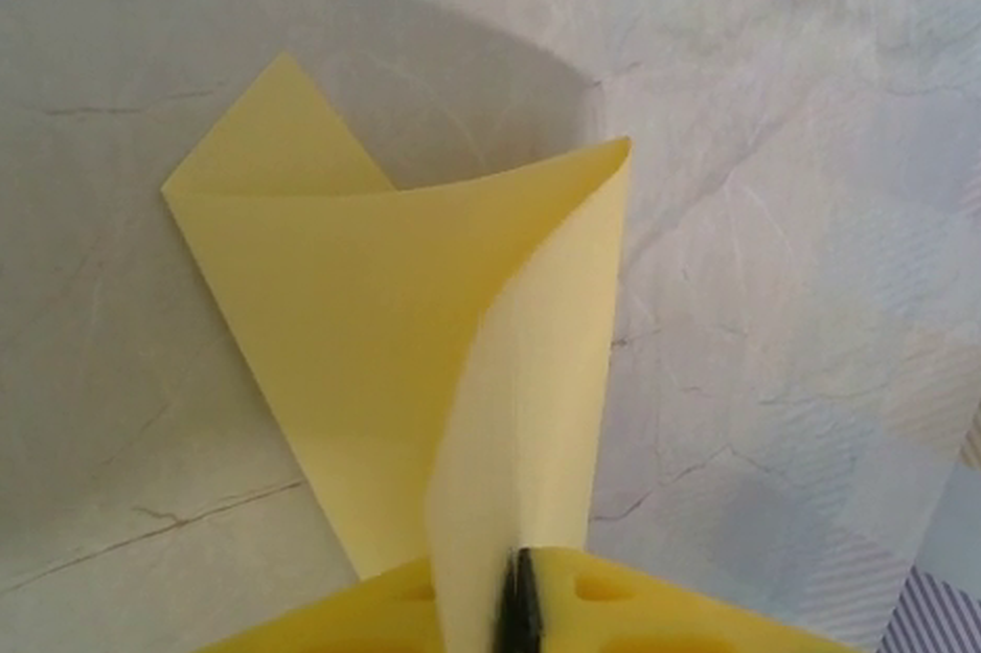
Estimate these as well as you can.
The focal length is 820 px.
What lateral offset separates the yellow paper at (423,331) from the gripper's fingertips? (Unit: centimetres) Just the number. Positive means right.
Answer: -1
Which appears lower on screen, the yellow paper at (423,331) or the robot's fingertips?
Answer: the robot's fingertips
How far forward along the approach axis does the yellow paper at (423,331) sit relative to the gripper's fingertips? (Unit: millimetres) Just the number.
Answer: 26
